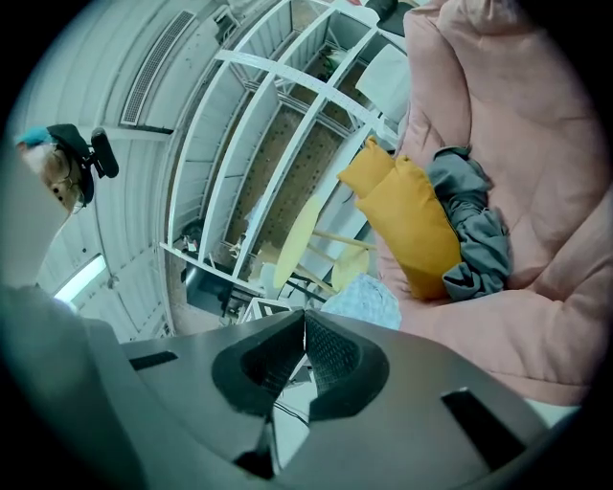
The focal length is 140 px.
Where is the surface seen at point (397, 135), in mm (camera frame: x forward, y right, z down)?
(878, 723, -849)

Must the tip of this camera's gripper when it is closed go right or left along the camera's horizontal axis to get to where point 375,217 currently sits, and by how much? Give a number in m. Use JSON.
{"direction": "right", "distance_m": 0.167}

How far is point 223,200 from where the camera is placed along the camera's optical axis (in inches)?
50.92

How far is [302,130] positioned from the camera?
900mm

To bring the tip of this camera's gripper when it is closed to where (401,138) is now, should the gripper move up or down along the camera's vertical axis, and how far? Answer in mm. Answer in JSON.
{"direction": "up", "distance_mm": 396}

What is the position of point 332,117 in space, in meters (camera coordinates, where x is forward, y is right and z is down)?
(1.330, 0.298, -1.424)

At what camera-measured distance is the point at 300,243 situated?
67.5 cm

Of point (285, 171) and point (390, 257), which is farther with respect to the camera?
point (285, 171)

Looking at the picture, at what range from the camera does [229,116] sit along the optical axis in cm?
116.4

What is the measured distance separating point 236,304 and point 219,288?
0.738m

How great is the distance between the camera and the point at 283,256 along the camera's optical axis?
961mm

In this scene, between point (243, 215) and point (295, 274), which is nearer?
point (295, 274)

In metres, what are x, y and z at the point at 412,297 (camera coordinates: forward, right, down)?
(0.357, 0.311, 0.162)

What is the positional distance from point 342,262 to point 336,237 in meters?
0.303

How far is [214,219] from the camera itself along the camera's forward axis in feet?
4.086

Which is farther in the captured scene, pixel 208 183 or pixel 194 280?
pixel 194 280

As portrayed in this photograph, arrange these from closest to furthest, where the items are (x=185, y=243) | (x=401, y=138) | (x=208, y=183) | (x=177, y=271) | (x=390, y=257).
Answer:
(x=401, y=138) → (x=390, y=257) → (x=185, y=243) → (x=208, y=183) → (x=177, y=271)

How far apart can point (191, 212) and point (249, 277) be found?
1074 mm

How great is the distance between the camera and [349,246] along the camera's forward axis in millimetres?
1088

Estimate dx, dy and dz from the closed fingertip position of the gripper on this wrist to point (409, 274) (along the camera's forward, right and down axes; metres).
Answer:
(0.202, 0.260, 0.025)

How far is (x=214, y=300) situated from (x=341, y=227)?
6.967 ft

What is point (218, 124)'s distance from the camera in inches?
43.20

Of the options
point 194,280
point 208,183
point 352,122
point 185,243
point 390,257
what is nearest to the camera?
point 390,257

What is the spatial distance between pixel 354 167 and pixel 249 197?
1595 mm

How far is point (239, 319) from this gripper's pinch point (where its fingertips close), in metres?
2.716

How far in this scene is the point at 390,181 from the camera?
0.264 metres
